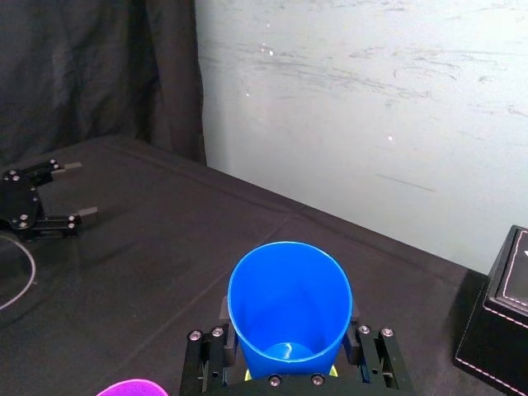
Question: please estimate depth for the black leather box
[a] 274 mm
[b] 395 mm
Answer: a

